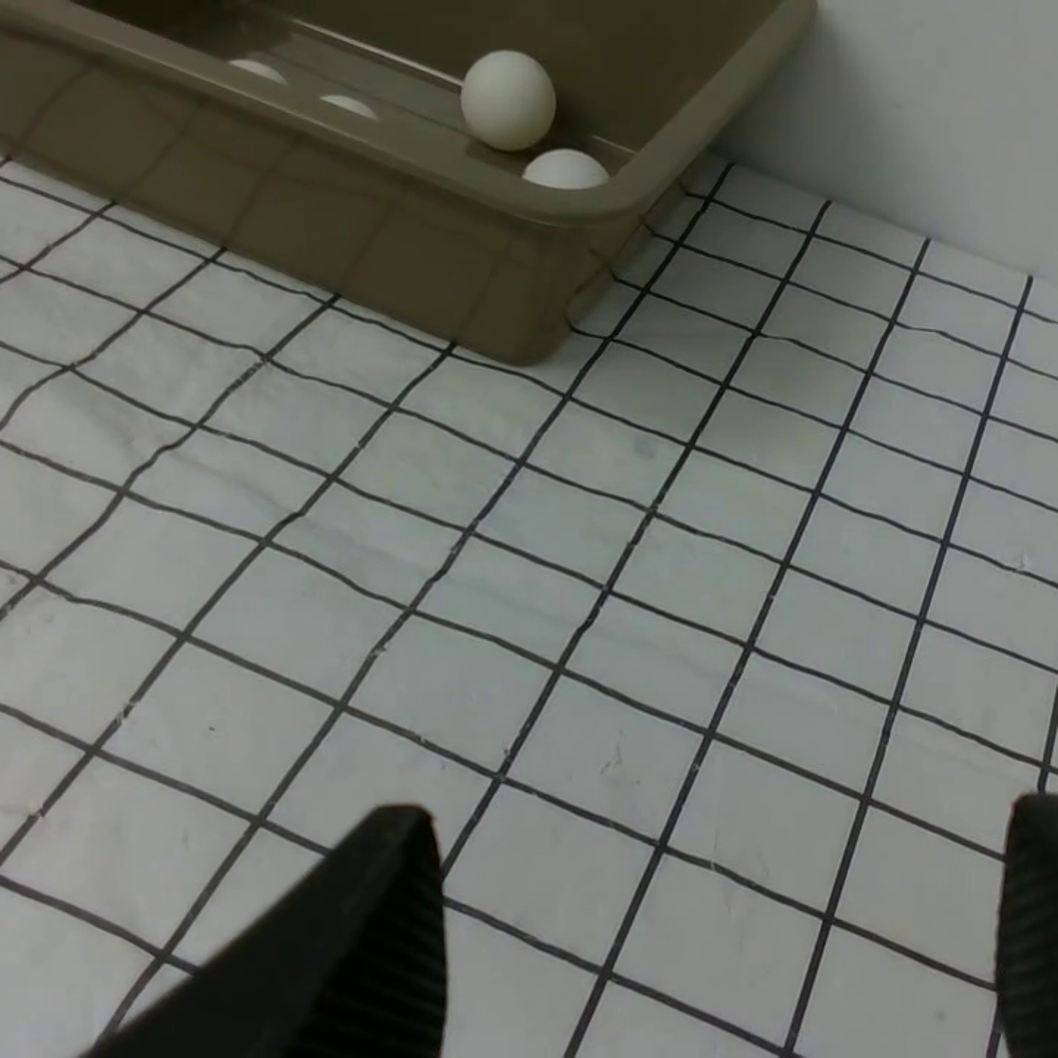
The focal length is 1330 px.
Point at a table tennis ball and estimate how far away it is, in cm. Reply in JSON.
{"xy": [507, 100], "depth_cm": 56.2}
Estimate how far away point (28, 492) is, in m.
0.398
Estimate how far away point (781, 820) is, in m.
0.368
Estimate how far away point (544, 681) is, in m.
0.385
